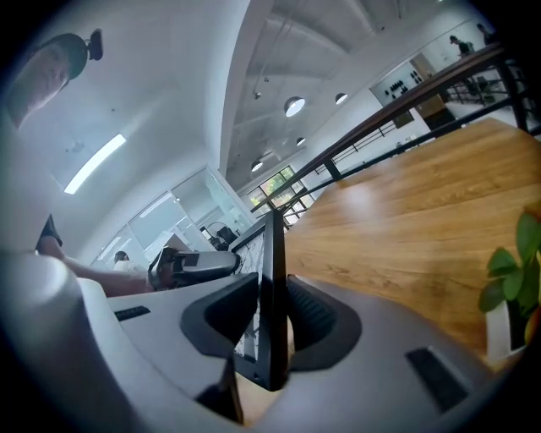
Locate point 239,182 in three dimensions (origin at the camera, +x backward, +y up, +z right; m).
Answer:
(-4.755, 1.176, -1.264)

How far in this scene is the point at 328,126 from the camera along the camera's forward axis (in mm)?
4844

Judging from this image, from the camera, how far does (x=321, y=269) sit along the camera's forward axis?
0.922 ft

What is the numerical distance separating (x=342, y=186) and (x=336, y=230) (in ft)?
1.284

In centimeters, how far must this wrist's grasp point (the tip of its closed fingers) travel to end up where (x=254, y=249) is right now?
3.8

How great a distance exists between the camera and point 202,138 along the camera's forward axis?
231.2cm

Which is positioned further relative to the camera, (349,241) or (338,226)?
(338,226)

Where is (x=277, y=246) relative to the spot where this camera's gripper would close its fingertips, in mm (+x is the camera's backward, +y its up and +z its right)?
(-10, 22, 12)

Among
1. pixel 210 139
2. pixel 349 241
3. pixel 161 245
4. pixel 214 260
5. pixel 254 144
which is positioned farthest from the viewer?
pixel 254 144

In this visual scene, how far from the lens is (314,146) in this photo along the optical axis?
19.637 feet

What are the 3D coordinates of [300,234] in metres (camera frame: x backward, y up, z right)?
(-0.528, -0.093, 0.119)

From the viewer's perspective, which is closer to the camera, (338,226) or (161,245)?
(161,245)

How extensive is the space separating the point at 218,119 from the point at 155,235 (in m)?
2.248

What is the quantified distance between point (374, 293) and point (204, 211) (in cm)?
442.0

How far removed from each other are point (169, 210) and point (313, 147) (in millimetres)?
6618

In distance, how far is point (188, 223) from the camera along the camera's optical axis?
2.157 meters

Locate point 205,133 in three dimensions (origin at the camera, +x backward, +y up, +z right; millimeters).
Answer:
(-2028, 1510, -1263)

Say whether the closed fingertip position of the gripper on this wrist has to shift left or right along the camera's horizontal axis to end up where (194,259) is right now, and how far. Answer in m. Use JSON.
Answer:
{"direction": "left", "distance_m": 0.099}

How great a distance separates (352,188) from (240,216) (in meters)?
2.581

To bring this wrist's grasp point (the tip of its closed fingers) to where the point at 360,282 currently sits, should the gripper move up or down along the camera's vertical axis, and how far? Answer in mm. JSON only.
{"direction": "down", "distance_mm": 71}

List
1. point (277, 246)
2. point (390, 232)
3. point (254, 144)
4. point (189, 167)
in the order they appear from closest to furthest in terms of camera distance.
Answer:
point (277, 246)
point (390, 232)
point (189, 167)
point (254, 144)

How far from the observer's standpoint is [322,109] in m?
4.222

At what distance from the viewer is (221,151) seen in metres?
2.021

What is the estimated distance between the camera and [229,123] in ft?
4.950

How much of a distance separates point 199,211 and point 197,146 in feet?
6.836

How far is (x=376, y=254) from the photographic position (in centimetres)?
20.4

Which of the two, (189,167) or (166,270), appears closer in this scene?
(166,270)
